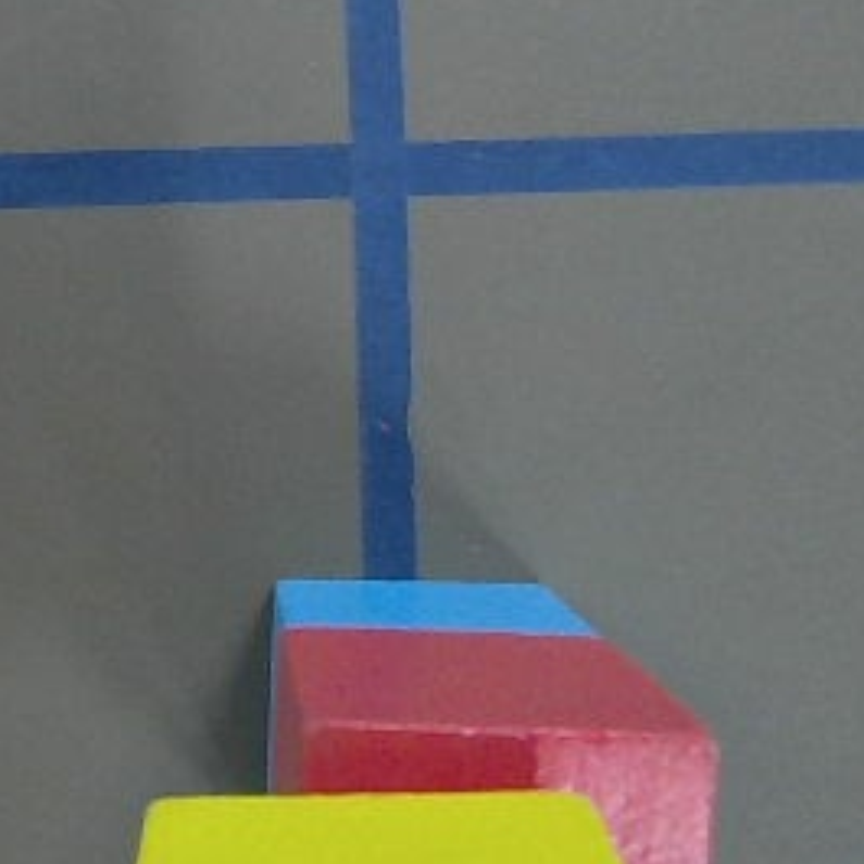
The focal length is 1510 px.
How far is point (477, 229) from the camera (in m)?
0.28
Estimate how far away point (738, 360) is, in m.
0.28
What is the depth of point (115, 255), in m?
0.28
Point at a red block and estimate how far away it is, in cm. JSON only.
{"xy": [383, 709], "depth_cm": 19.2}
